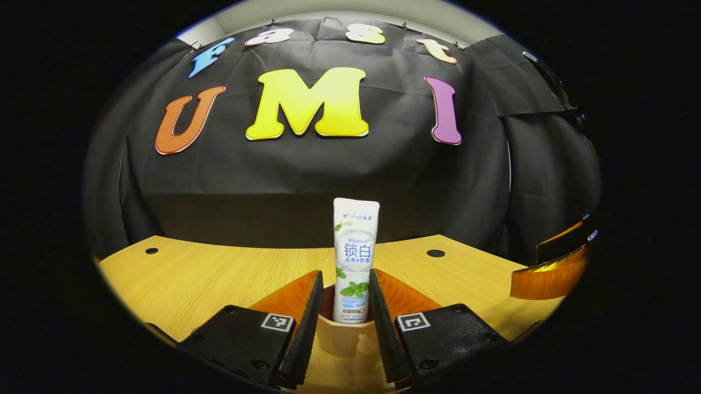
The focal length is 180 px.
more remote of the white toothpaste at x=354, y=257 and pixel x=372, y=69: Pixel x=372, y=69
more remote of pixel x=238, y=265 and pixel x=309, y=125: Pixel x=309, y=125
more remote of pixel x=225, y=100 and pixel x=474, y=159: Pixel x=474, y=159
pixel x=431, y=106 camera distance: 443 millimeters
